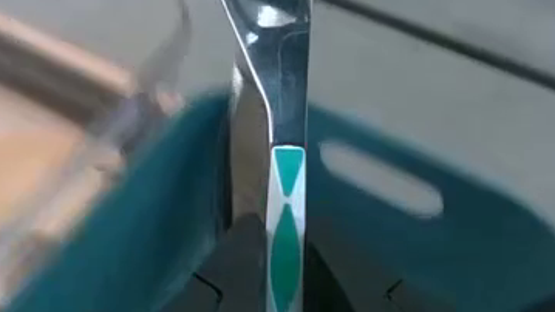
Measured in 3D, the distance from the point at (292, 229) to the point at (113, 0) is 176 cm.
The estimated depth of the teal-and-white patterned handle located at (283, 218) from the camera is 9 cm.
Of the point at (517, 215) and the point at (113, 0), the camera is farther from the point at (113, 0).
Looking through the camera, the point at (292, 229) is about 9 cm away.
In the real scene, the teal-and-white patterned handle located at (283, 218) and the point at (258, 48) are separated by 3 cm, point to point.
